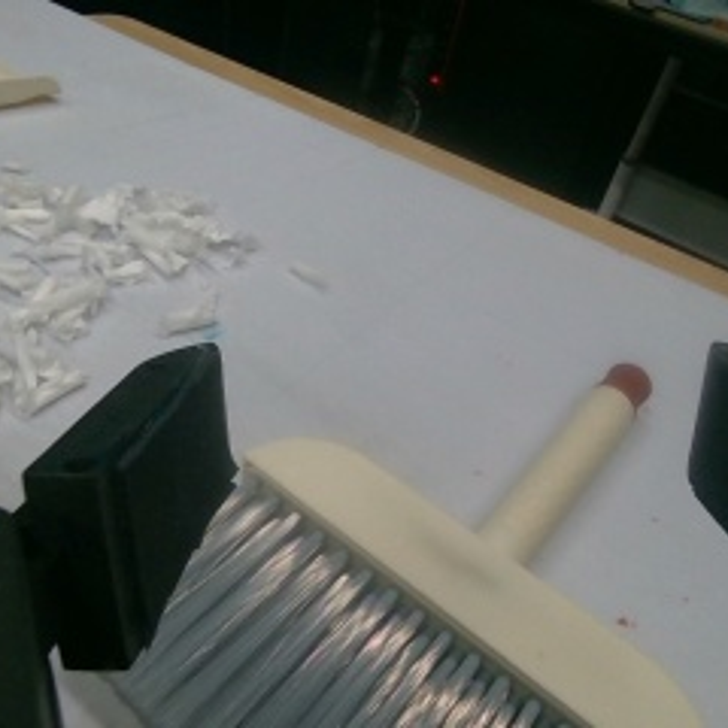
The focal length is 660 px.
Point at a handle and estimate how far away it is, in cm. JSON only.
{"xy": [520, 526], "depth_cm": 23.4}
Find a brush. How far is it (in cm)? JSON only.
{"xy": [359, 614], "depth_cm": 18.8}
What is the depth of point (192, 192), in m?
0.389
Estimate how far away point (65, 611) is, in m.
0.066
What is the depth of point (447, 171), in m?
0.550
